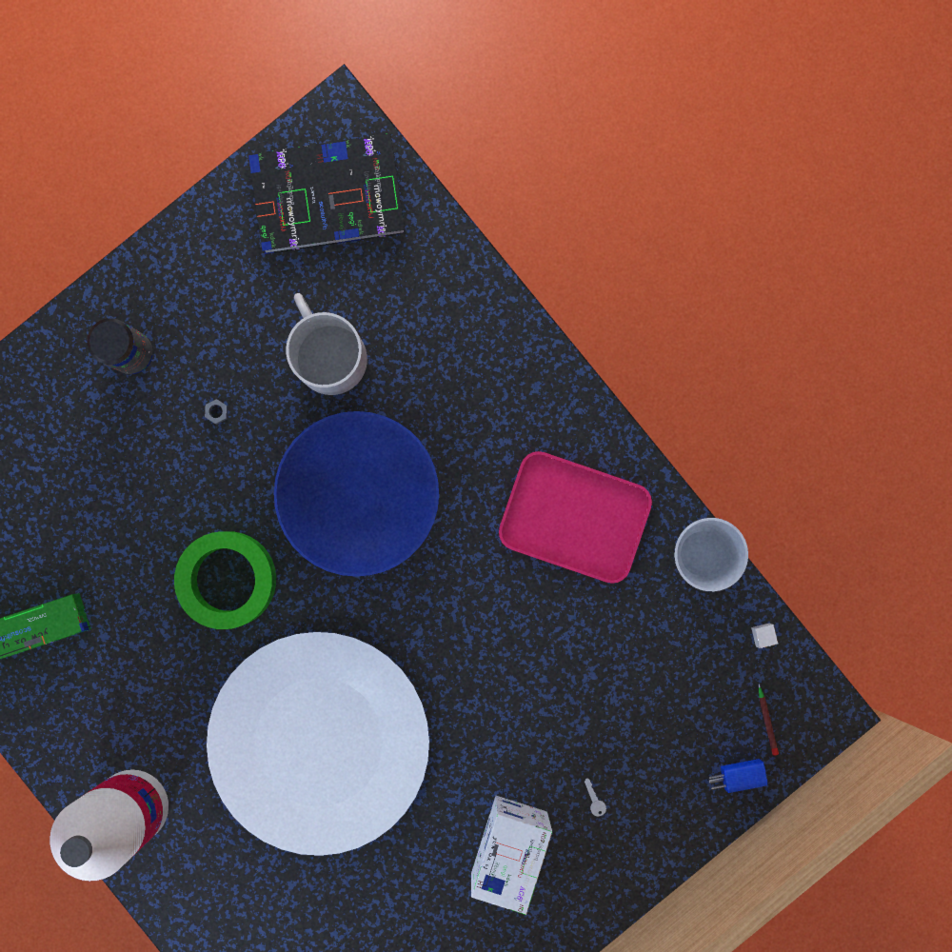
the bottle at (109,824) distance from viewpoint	1.90 meters
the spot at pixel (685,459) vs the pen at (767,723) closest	the pen at (767,723)
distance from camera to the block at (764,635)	2.14 meters
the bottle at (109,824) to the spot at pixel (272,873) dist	0.31 meters
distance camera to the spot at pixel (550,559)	2.17 meters
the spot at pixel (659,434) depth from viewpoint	2.80 meters
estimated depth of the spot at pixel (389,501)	2.17 meters
